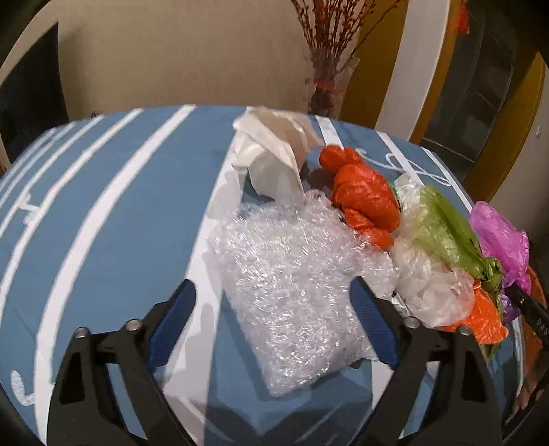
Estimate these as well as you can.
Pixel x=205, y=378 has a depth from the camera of 0.09 metres.
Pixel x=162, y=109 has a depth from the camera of 0.34 metres.
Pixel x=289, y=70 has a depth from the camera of 0.62 metres.
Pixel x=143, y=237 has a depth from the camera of 0.15 metres.
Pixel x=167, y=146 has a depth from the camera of 0.25 metres.
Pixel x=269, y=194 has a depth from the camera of 0.19 metres.
